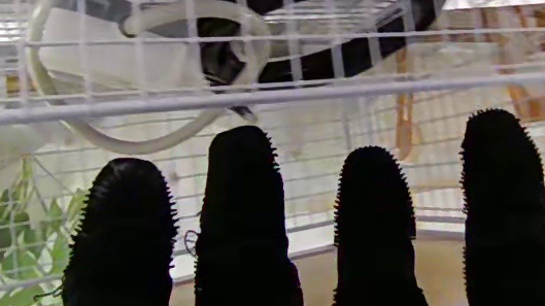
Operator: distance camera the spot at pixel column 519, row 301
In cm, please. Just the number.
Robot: 9.4
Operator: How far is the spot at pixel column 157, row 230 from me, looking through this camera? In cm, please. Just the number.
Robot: 11.2
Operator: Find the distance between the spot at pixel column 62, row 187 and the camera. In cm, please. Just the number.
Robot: 63.4
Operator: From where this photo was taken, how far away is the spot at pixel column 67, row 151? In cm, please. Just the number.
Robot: 64.1
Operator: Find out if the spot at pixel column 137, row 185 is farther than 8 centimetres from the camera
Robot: Yes.
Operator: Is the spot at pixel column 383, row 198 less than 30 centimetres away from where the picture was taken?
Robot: Yes.
